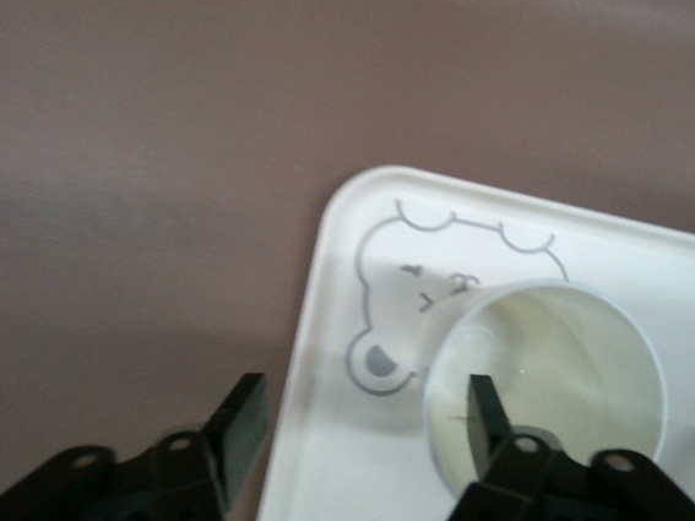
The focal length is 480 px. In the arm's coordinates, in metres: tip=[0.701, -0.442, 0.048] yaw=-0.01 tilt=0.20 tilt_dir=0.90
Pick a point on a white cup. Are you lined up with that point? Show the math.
White cup: at (576, 373)
Going straight down, the gripper lands at: (360, 379)
Offset right in the picture ≈ 0.088 m
Offset up in the picture ≈ 0.004 m
Picture right, in the arm's axes = (cos(yaw), sin(yaw)) = (cos(-0.01), sin(-0.01)) = (1.000, -0.010)
Picture up, in the arm's axes = (-sin(yaw), cos(yaw)) = (0.010, 1.000)
Move = offset right × picture right + offset up × picture up = 0.088 × (1.000, -0.010) + 0.004 × (0.010, 1.000) = (0.088, 0.003) m
Target = tip + move = (0.701, -0.442) + (0.088, 0.003) = (0.789, -0.439) m
Distance to move = √(0.088² + 0.003²) = 0.088 m
Lined up (within 0.02 m)? 0.088 ≥ 0.02, so no
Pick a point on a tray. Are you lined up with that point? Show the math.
Tray: at (401, 229)
Going straight down, the gripper lands at: (360, 379)
Offset right in the picture ≈ 0.019 m
Offset up in the picture ≈ 0.066 m
Picture right, in the arm's axes = (cos(yaw), sin(yaw)) = (cos(-0.01), sin(-0.01)) = (1.000, -0.010)
Picture up, in the arm's axes = (-sin(yaw), cos(yaw)) = (0.010, 1.000)
Move = offset right × picture right + offset up × picture up = 0.019 × (1.000, -0.010) + 0.066 × (0.010, 1.000) = (0.020, 0.066) m
Target = tip + move = (0.701, -0.442) + (0.020, 0.066) = (0.721, -0.376) m
Distance to move = √(0.020² + 0.066²) = 0.069 m
Lined up (within 0.02 m)? 0.069 ≥ 0.02, so no
